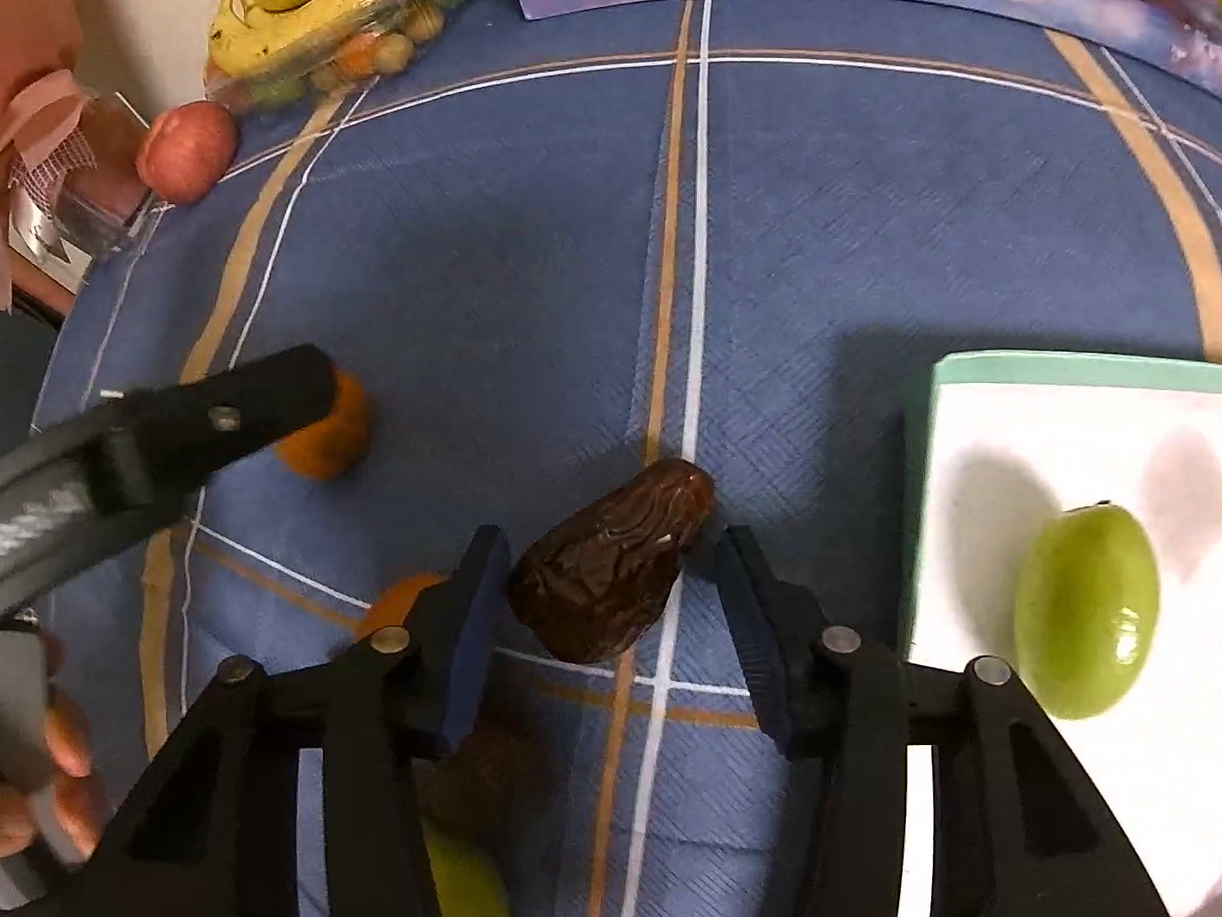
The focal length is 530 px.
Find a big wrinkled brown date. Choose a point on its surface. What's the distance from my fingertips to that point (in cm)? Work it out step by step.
Where the fingertips would meet: pixel (612, 548), depth ≈ 12.9 cm
Big wrinkled brown date: pixel (594, 583), depth ≈ 10.9 cm
Ahead = object depth - fingertip depth = 10.9 - 12.9 = -2.0 cm
Right of the fingertips ≈ -0.4 cm
Down from the fingertips ≈ 0.2 cm
Straight-line distance = sqrt(ahead^2 + right^2 + down^2) = sqrt((-2.0)^2 + (-0.4)^2 + 0.2^2) = 2.0 cm
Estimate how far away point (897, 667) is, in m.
0.07
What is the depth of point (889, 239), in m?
0.14
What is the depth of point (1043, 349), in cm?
11.6
